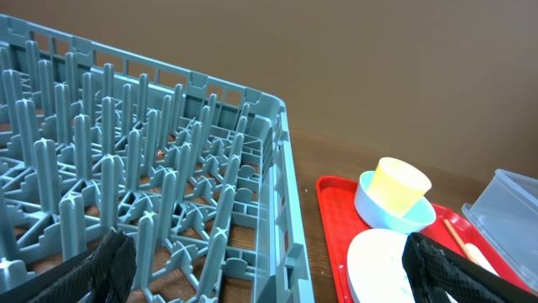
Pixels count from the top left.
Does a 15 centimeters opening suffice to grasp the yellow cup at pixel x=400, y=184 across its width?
Yes.
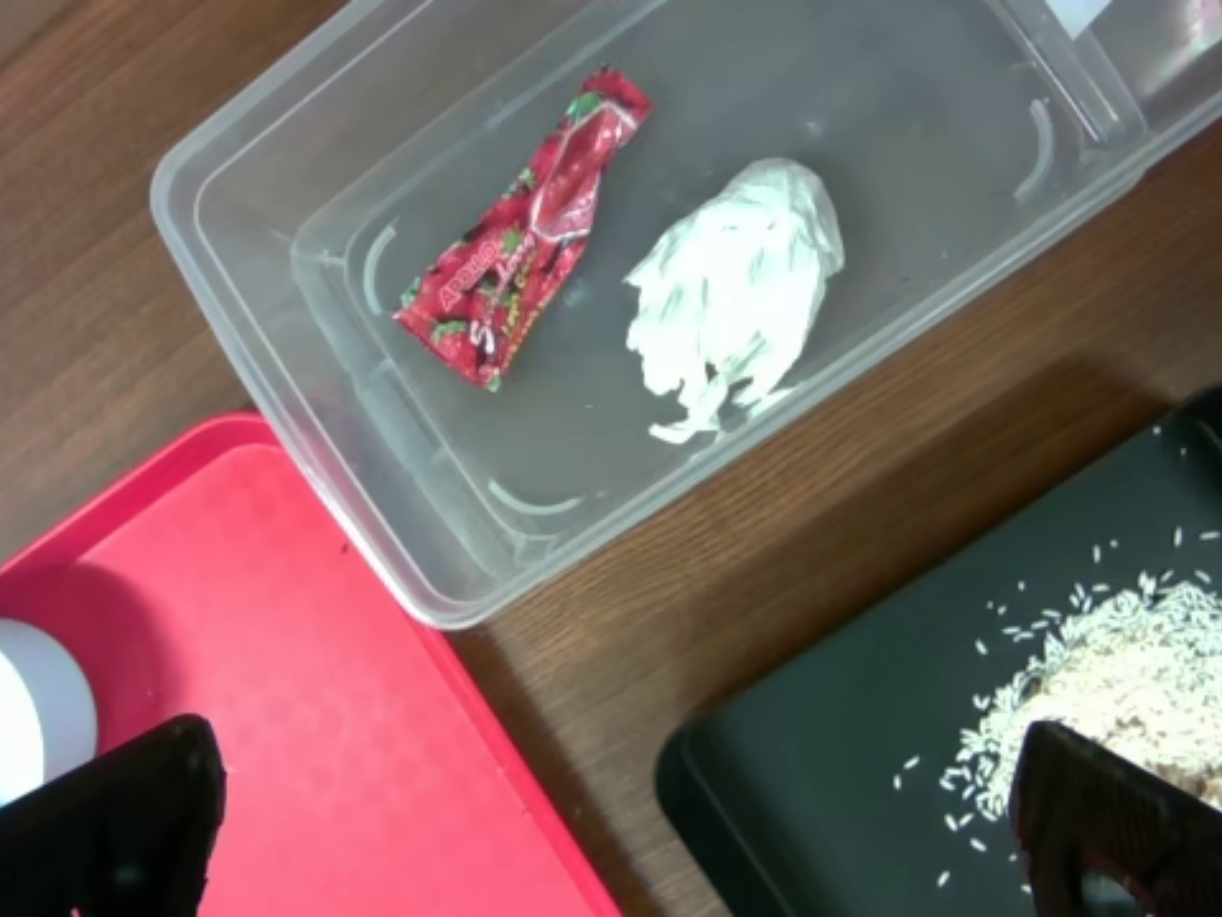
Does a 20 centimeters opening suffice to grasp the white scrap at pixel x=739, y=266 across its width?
Yes.
